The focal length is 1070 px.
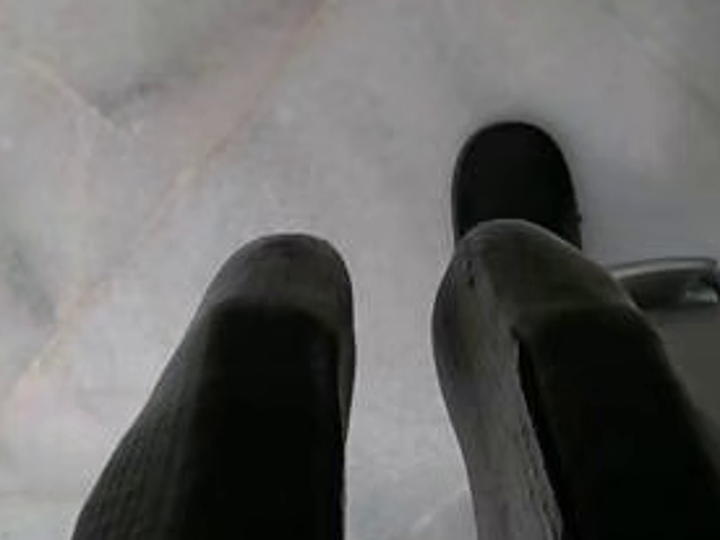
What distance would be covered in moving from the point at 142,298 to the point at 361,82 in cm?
19.5

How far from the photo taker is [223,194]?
2.157 feet

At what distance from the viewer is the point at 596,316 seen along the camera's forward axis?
7.6cm

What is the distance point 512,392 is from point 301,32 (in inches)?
22.97

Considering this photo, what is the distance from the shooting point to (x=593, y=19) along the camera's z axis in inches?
24.42

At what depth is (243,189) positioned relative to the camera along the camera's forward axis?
2.152ft

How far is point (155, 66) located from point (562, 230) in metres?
0.264

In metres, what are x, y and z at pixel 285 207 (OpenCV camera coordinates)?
(-0.046, -0.039, 0.655)

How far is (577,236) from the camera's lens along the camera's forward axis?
63.9 centimetres

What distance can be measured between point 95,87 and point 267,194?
0.126 metres

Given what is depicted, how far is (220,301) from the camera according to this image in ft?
0.306

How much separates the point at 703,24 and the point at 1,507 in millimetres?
541

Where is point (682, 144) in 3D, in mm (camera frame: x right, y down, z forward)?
(189, -74, 631)

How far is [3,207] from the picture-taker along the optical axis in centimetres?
67.4

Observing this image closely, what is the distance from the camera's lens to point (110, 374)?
690mm

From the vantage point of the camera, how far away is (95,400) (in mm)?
695

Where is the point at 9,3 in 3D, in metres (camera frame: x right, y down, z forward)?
(-0.218, -0.165, 0.646)

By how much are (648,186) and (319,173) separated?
196 mm
